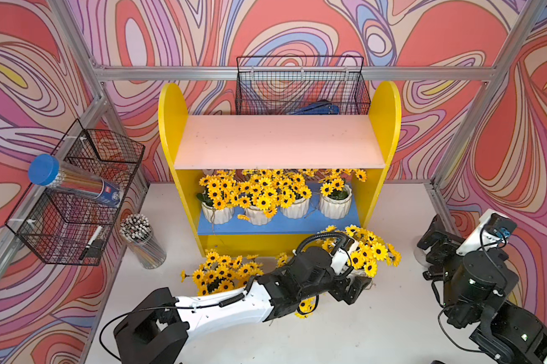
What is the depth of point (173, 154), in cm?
73.1
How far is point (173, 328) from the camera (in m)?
0.467
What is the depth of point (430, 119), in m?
1.061
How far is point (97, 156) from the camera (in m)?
0.899
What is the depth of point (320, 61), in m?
0.920
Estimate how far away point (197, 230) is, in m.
0.900
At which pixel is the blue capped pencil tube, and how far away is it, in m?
(45, 169), 0.634 m
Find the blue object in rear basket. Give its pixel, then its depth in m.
(323, 107), 0.904 m
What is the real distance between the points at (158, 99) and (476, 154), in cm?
100.8
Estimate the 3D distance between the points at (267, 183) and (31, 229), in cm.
53.4
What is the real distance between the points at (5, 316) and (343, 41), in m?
1.056
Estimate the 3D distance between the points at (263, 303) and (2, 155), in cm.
60.9
